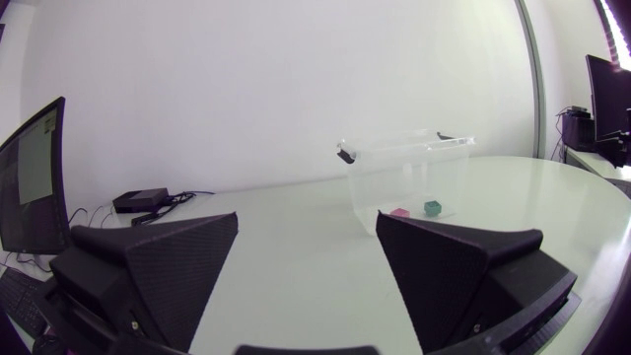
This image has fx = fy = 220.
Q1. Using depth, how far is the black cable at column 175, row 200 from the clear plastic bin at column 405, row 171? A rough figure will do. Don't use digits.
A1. Seventy-seven centimetres

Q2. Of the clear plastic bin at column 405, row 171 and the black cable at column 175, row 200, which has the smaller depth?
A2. The clear plastic bin

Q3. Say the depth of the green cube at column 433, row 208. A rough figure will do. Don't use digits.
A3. Forty-three centimetres

